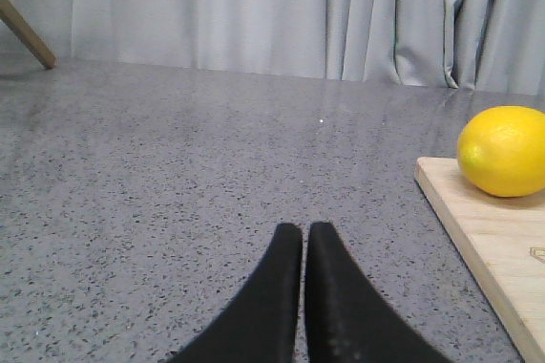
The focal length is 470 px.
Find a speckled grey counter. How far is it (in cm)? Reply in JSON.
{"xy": [173, 180], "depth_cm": 36.6}
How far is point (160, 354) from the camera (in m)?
0.210
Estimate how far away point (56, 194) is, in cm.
33.1
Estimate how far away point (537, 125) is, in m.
0.322
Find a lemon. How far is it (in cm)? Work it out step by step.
Position in the image: (513, 151)
Edges: (513, 106), (513, 197)
Span in the image = 197 - 106 = 91 px
Physical span ≈ 6.4 cm
Distance from the camera = focal length * physical span / span in the image = 470 * 6.4 / 91 = 33.1 cm
